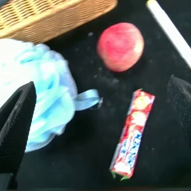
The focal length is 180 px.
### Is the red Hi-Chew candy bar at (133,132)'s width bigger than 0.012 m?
Yes

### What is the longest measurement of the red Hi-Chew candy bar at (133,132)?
Roughly 0.127 m

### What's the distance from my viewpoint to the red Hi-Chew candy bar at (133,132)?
Roughly 0.260 m

